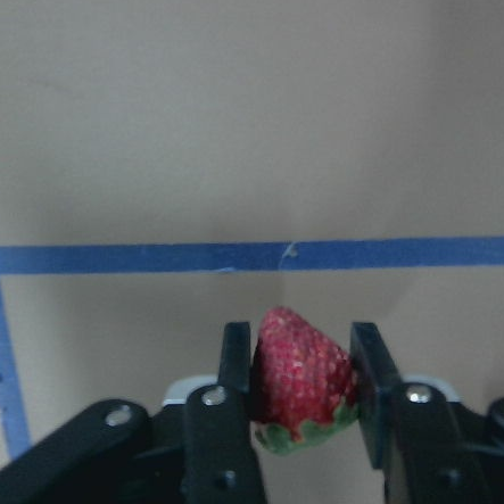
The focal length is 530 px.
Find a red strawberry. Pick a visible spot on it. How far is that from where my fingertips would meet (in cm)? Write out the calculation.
Where the fingertips would meet: at (302, 358), depth: about 15.9 cm
Red strawberry: at (299, 381), depth: about 13.9 cm
Forward = object depth - fingertip depth = 13.9 - 15.9 = -2.0 cm
Right of the fingertips: about -0.2 cm
Down from the fingertips: about 0.1 cm
Total distance = sqrt(forward^2 + right^2 + down^2) = sqrt((-2.0)^2 + (-0.2)^2 + 0.1^2) = 2.0 cm
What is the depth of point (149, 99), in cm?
15.4
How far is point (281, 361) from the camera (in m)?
0.142
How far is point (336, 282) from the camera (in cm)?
17.0
